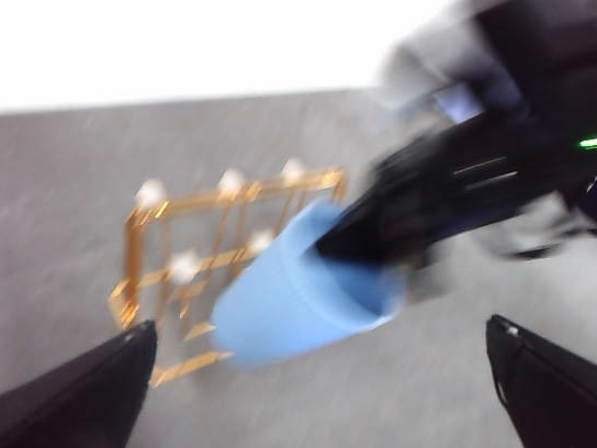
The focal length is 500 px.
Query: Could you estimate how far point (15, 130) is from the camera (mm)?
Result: I'd estimate 772 millimeters.
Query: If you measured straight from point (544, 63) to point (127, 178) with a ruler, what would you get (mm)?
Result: Roughly 636 millimeters in a straight line.
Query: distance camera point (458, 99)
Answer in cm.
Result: It's roughly 26.3 centimeters from the lens.
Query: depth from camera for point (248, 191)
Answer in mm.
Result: Roughly 501 millimeters from the viewpoint.
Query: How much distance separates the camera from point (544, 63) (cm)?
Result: I'd estimate 22.2 centimeters.
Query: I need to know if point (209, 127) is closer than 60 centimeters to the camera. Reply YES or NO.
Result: NO
